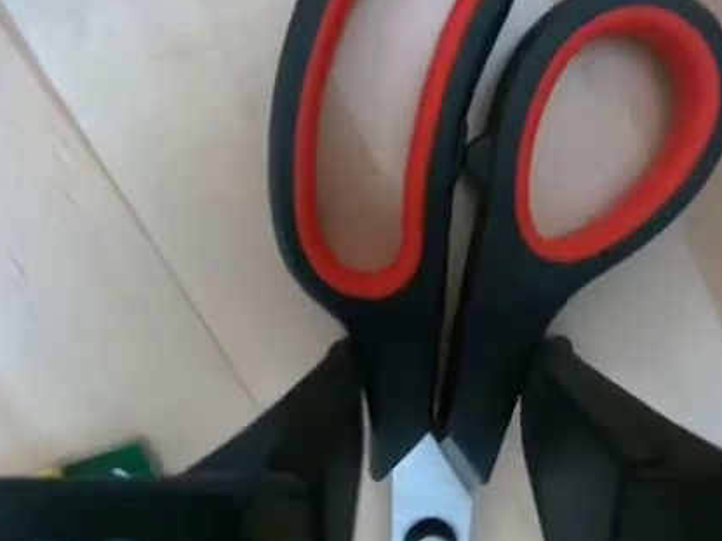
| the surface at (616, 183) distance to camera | 9 cm |
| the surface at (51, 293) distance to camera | 9 cm |
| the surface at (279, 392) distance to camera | 10 cm |
